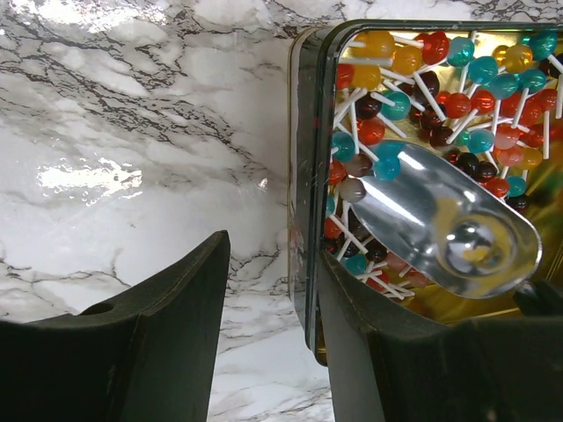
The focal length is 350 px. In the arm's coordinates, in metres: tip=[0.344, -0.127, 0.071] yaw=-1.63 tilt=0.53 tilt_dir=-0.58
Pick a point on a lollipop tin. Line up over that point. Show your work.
Lollipop tin: pixel (470, 91)
Going straight down, the gripper lands at: (246, 210)
Error right in the picture ~ 0.122 m
Error up in the picture ~ 0.063 m
Picture right, in the arm's axes = (cos(yaw), sin(yaw)) = (cos(-1.63), sin(-1.63)) = (-0.059, -0.998)
Picture up, in the arm's axes = (-sin(yaw), cos(yaw)) = (0.998, -0.059)
Move = error right * picture right + error up * picture up = 0.122 * (-0.059, -0.998) + 0.063 * (0.998, -0.059) = (0.056, -0.125) m
Goal = tip + move = (0.344, -0.127) + (0.056, -0.125) = (0.400, -0.252) m
Length of the move = sqrt(0.056**2 + (-0.125)**2) = 0.137 m
Lined up before the move (within 0.02 m)? 0.137 >= 0.02, so no
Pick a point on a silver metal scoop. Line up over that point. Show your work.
Silver metal scoop: pixel (435, 217)
Going straight down, the gripper lands at: (246, 210)
Error right in the picture ~ 0.099 m
Error up in the picture ~ -0.001 m
Picture right, in the arm's axes = (cos(yaw), sin(yaw)) = (cos(-1.63), sin(-1.63)) = (-0.059, -0.998)
Picture up, in the arm's axes = (-sin(yaw), cos(yaw)) = (0.998, -0.059)
Move = error right * picture right + error up * picture up = 0.099 * (-0.059, -0.998) + (-0.001) * (0.998, -0.059) = (-0.007, -0.099) m
Goal = tip + move = (0.344, -0.127) + (-0.007, -0.099) = (0.337, -0.226) m
Length of the move = sqrt((-0.007)**2 + (-0.099)**2) = 0.099 m
Lined up before the move (within 0.02 m)? 0.099 >= 0.02, so no
